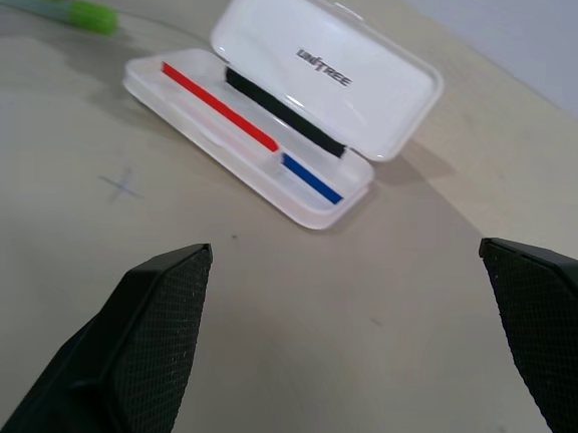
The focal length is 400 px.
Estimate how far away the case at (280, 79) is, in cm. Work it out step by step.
Real size ≈ 18.0 cm
Opposite edges: (215, 29), (385, 160)
Apparent size = √((385 − 215)² + (160 − 29)²) = 215 px
Distance from the camera = focal length × real size / apparent size = 400 × 18.0 / 215 = 33.5 cm
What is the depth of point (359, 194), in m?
0.300
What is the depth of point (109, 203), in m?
0.236
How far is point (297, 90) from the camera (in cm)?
31.8
